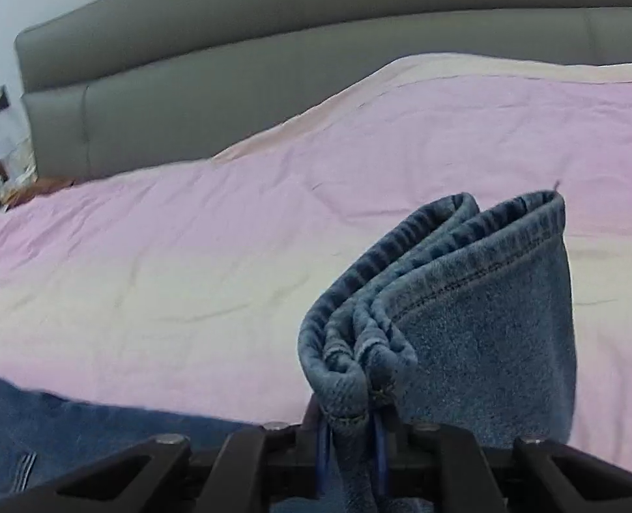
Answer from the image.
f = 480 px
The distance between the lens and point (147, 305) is 24.1 in.
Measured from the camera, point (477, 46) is 34.9 in away.
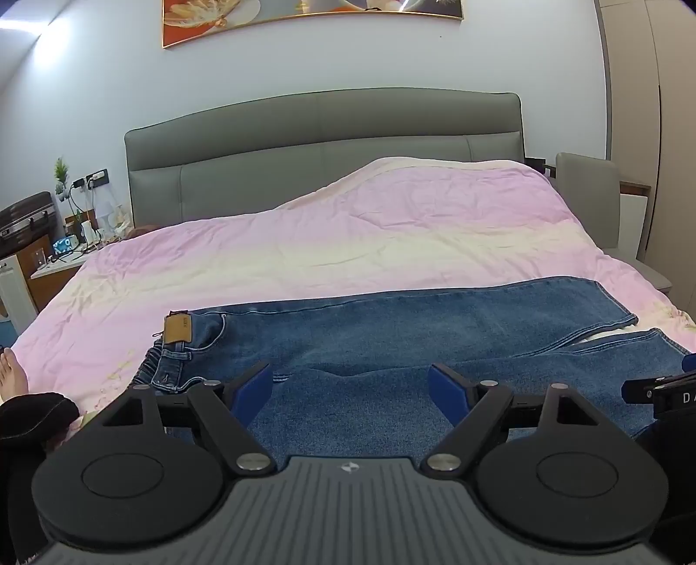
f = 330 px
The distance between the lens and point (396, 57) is 47.1 in.
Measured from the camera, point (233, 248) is 33.0 in away.
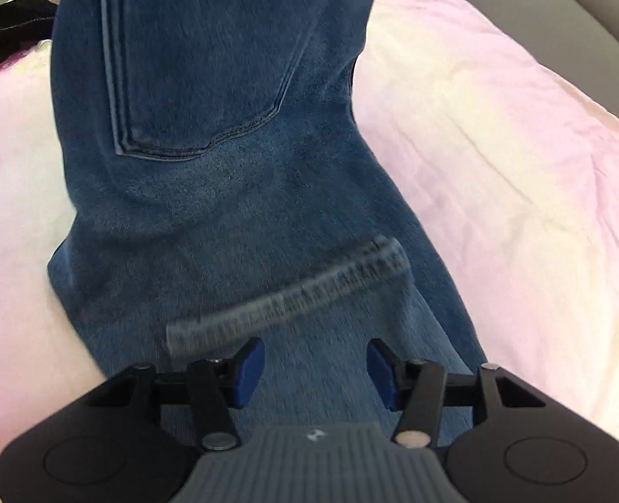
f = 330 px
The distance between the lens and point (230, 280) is 8.2 in.
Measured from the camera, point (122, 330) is 7.1 in away.
